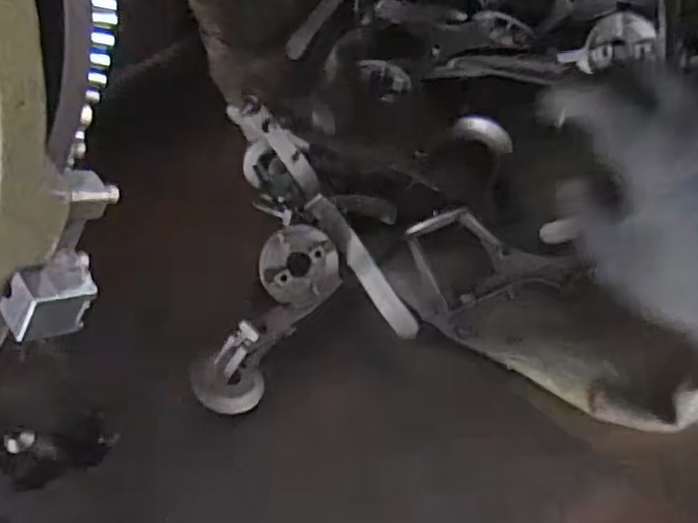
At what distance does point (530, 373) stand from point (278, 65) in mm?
293

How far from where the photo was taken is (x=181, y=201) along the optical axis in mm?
542

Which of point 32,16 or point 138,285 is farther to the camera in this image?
point 138,285

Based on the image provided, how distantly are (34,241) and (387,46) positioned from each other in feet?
1.110

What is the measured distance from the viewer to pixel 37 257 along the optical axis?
19.8 centimetres

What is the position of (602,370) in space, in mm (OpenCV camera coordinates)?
(140, 60, 374)

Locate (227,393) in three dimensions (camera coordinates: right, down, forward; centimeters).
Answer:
(-6.8, 7.3, 37.3)

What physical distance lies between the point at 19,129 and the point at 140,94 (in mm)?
362

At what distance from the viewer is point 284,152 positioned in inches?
15.73

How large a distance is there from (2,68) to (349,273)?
0.831ft

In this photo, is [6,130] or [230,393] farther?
[230,393]

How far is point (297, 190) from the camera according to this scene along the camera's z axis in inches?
15.52

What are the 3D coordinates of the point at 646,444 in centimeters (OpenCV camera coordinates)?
(17.9, 11.0, 40.9)

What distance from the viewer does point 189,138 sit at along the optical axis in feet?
1.756

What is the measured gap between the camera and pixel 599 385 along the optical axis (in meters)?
0.372

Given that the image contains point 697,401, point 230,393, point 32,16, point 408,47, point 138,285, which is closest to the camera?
point 32,16

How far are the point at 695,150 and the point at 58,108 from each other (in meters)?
0.236

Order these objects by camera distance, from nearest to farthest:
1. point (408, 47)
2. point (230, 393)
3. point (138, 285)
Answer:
1. point (230, 393)
2. point (408, 47)
3. point (138, 285)

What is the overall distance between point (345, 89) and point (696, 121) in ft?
0.849

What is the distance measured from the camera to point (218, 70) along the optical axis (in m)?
0.494

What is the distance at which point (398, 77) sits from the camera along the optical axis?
44.0 centimetres

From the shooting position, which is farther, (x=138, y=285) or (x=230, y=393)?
(x=138, y=285)

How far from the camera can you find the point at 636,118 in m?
0.284
